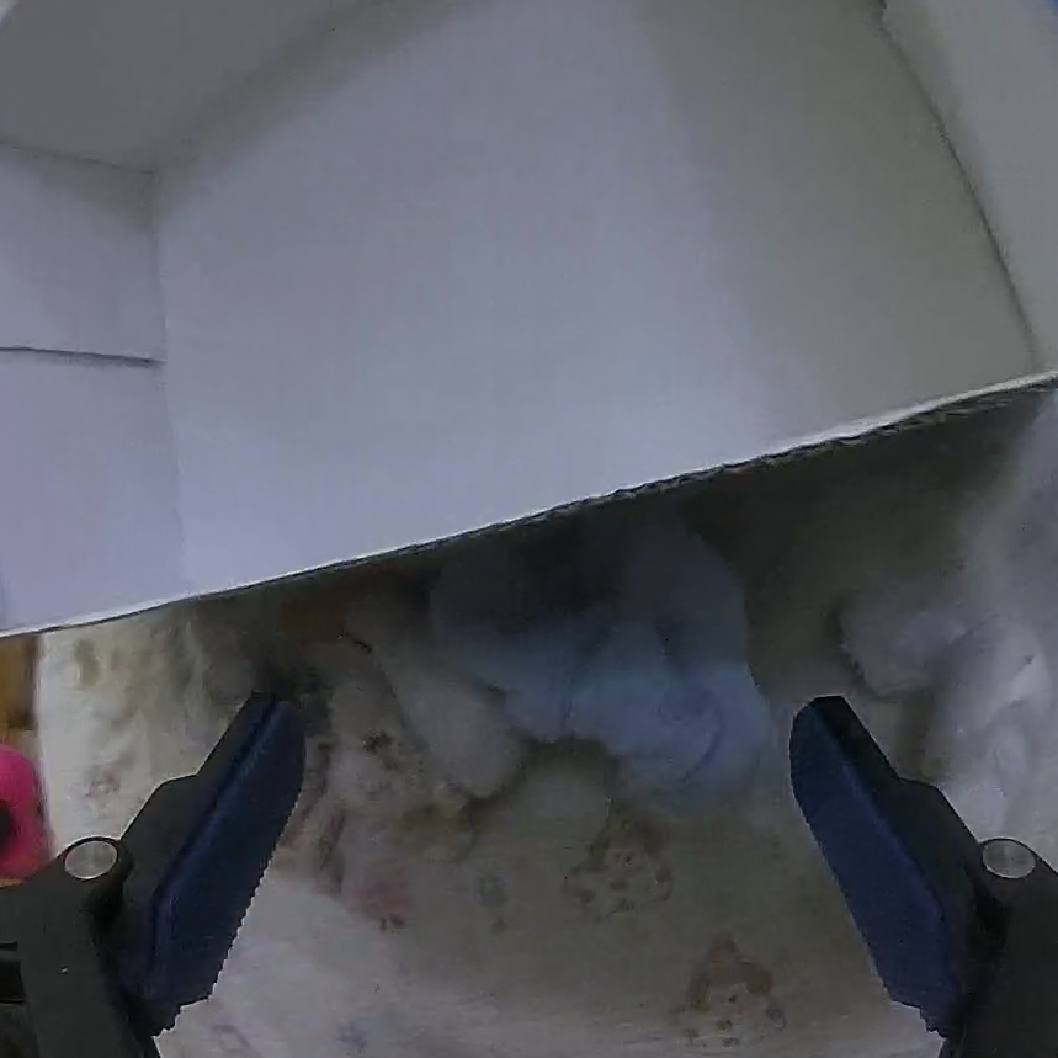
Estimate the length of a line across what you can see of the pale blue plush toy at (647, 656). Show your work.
Real span ≈ 5.8 cm
Endpoints: (498, 696), (749, 630)
Span in pixels = √((749 − 498)² + (696 − 630)²) = 260 px
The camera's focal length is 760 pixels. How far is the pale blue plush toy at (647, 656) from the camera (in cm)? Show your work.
Depth = focal length × real span ÷ span in pixels = 760 × 5.8 ÷ 260 = 17.0 cm
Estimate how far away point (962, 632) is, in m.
0.151
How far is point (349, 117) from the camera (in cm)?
25.3
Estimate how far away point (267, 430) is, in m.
0.277
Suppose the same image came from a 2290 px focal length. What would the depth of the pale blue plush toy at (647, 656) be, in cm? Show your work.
Depth = focal length × real span ÷ span in pixels = 2290 × 5.8 ÷ 260 = 51.1 cm
